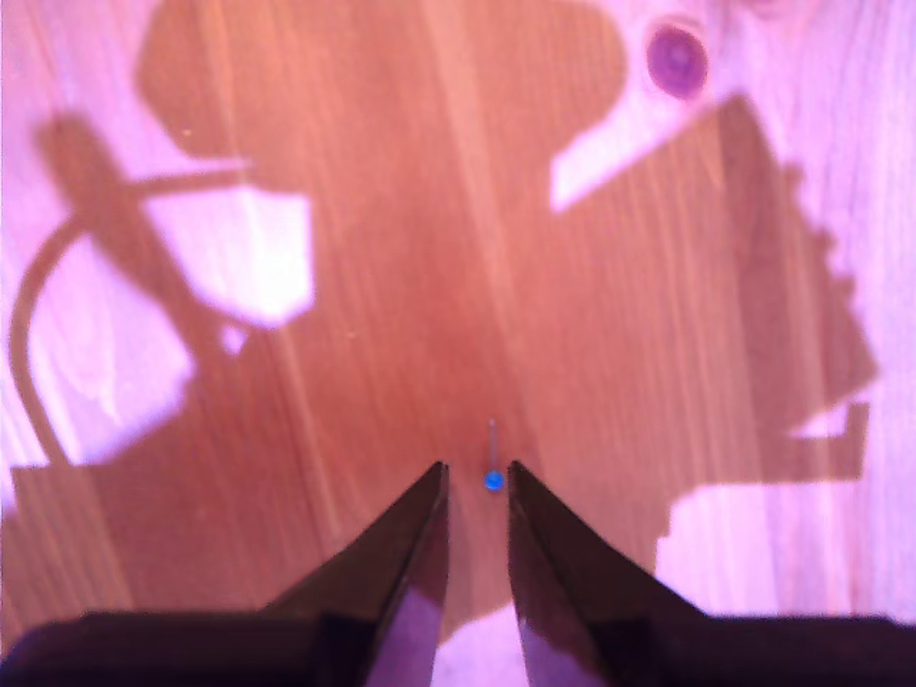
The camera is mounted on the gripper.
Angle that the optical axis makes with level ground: 79 deg
